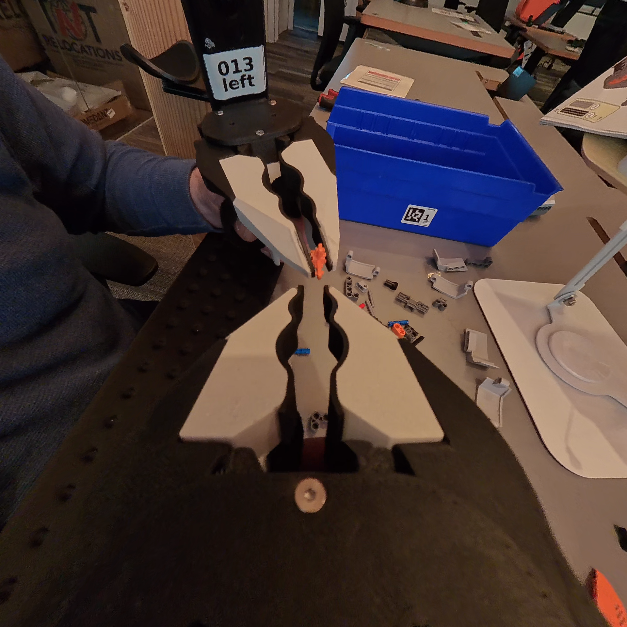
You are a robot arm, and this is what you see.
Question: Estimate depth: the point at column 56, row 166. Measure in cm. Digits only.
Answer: 26.2

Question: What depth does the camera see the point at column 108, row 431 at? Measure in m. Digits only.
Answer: 0.185

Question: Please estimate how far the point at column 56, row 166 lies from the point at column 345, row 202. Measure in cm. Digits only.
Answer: 31.6

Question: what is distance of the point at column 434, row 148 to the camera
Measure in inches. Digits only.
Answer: 18.2

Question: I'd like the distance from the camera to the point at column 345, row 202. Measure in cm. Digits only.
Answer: 36.4

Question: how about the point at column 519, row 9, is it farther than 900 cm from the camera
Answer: no

